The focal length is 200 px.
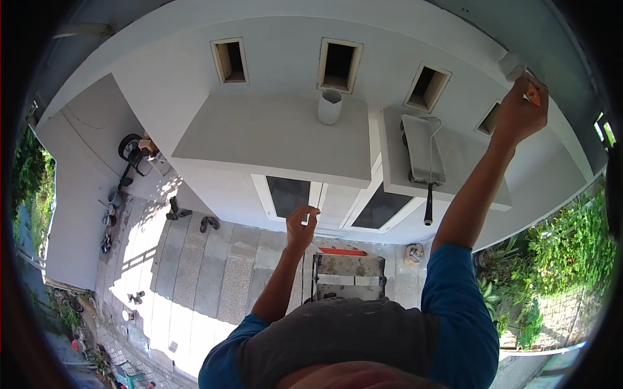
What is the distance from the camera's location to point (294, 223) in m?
0.493

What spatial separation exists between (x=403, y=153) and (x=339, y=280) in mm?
2165

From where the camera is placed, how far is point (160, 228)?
7.651 feet

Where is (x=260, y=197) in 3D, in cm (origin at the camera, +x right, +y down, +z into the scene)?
(-52.7, 4.4, 183.0)

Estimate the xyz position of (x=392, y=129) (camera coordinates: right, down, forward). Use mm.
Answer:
(319, -268, 768)

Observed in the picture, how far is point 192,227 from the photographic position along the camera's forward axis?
8.077 ft

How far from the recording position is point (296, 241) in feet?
1.635

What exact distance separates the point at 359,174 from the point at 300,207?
0.272 meters

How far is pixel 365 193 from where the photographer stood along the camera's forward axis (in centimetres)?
160.7

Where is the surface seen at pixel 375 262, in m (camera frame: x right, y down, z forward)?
(0.234, 0.278, 0.745)

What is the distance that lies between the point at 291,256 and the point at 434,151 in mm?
641

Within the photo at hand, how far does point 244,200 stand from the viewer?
1932mm

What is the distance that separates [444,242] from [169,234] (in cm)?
323.2

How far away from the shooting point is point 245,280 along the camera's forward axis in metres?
2.318

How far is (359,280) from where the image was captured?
8.199 feet

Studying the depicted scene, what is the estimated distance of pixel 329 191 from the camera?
5.120 ft

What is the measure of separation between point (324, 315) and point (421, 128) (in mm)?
775

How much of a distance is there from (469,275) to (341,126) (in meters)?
0.657
